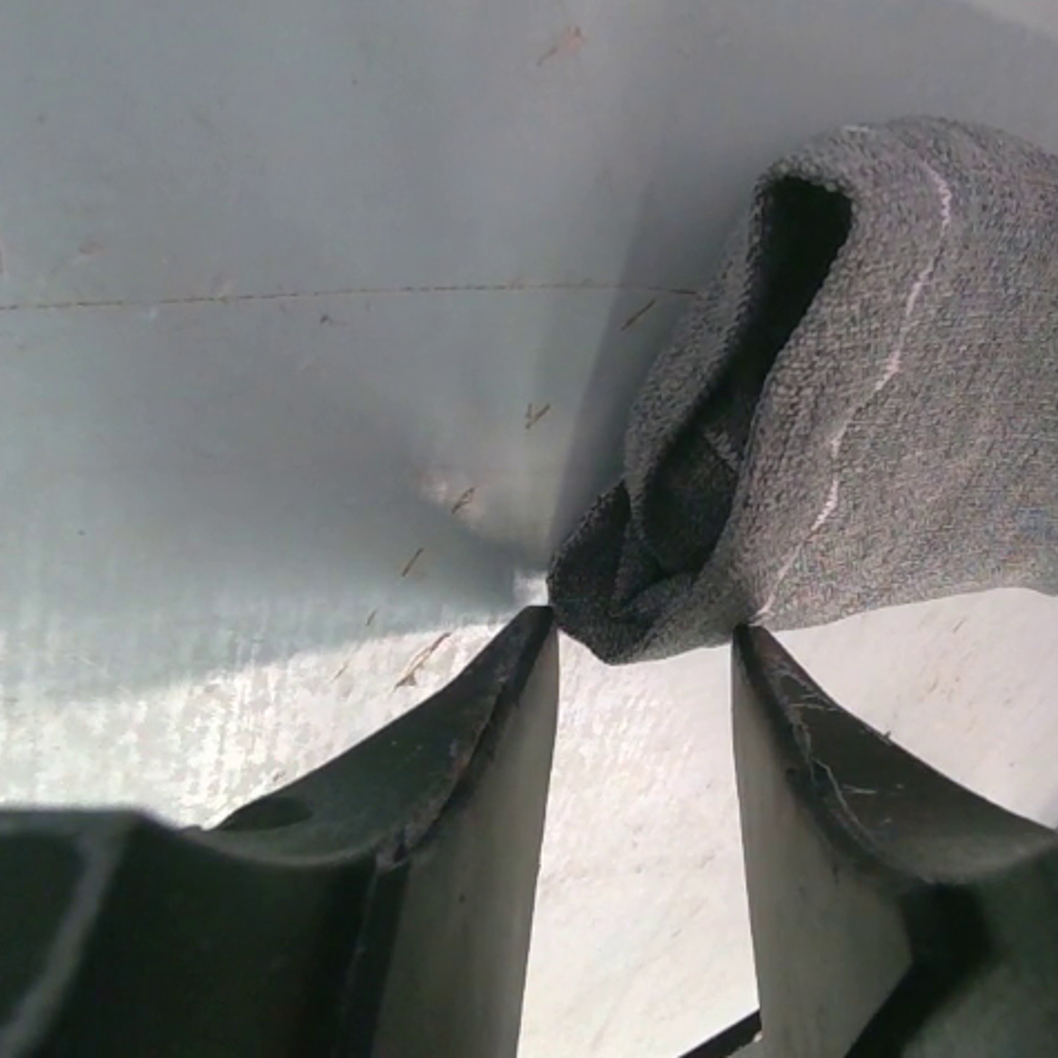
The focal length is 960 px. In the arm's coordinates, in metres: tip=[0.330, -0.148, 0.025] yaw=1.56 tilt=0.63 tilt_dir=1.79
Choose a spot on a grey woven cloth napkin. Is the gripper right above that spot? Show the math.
Grey woven cloth napkin: pixel (958, 357)
Spot straight below the gripper: (643, 640)
Gap right in the image ≈ 0.047 m
Gap up in the image ≈ 0.040 m
Image right, in the arm's axes = (cos(yaw), sin(yaw)) = (cos(1.56), sin(1.56)) = (0.011, 1.000)
Image up, in the arm's axes = (-sin(yaw), cos(yaw)) = (-1.000, 0.011)
Move = gap right · image right + gap up · image up = 0.047 · (0.011, 1.000) + 0.040 · (-1.000, 0.011) = (-0.039, 0.047) m
Target = tip + move = (0.330, -0.148) + (-0.039, 0.047) = (0.291, -0.101) m
Distance to move = √((-0.039)² + 0.047²) = 0.061 m
Lined up (within 0.02 m)? 0.061 ≥ 0.02, so no
